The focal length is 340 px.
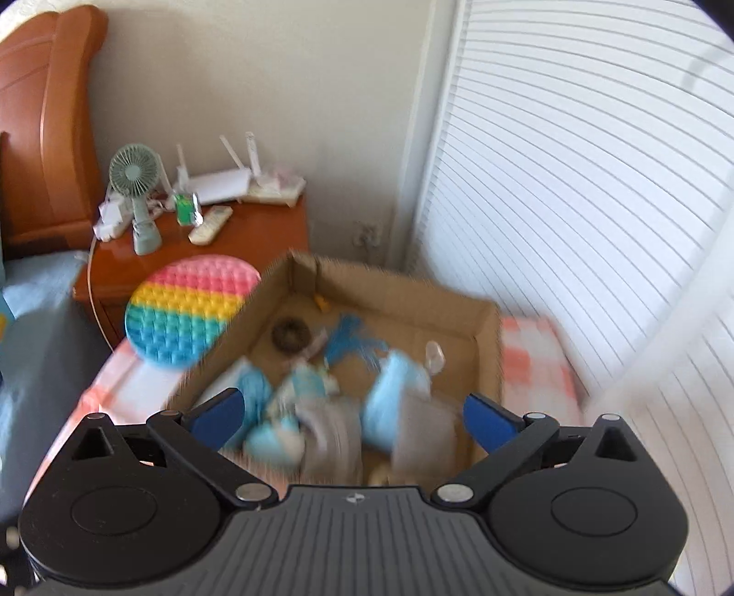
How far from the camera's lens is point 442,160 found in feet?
2.605

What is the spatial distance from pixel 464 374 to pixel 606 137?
0.361 m

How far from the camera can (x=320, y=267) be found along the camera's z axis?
0.396 meters

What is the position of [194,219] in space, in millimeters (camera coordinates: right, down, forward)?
(-339, -204, 653)

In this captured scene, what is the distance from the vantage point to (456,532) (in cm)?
4.6

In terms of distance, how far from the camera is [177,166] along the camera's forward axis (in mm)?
755

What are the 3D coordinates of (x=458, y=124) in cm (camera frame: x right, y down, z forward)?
(24.4, -44.3, 68.1)

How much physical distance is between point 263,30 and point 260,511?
35.01 inches

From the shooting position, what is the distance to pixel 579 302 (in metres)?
0.400

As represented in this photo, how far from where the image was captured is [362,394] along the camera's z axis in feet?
1.101

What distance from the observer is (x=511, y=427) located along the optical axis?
0.093m

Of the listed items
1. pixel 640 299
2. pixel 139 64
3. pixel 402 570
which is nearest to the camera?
pixel 402 570

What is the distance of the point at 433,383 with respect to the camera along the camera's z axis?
35.2 cm

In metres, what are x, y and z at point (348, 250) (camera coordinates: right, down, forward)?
(-0.018, -0.203, 1.066)

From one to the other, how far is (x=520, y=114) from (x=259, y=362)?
0.568m

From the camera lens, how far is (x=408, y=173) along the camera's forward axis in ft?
2.933

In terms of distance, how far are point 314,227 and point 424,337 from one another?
26.96 inches

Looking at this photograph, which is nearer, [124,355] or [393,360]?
[393,360]

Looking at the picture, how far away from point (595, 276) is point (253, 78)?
0.811 meters

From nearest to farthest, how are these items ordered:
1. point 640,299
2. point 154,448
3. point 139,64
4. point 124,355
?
point 154,448
point 640,299
point 124,355
point 139,64

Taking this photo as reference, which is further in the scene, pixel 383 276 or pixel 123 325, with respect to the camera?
pixel 123 325

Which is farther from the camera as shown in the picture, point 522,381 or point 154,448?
point 522,381

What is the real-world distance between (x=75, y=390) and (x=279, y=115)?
2.554 ft
